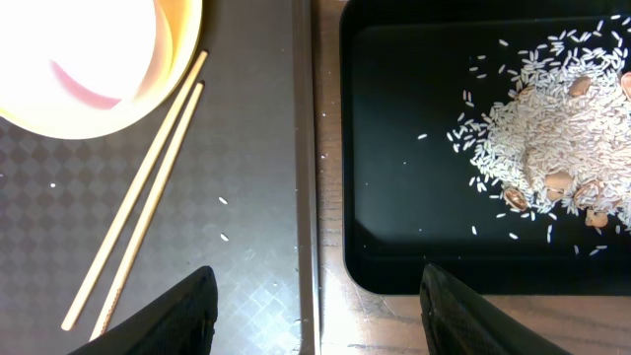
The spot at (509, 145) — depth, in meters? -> About 0.221 meters.
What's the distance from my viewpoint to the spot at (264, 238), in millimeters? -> 240 millimeters from the camera.
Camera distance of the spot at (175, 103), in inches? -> Somewhere near 9.2 inches.
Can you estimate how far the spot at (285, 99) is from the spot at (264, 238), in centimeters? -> I'd say 10.4 centimeters.
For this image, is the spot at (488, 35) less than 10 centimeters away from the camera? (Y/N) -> N
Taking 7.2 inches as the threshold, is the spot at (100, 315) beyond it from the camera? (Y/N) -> Y
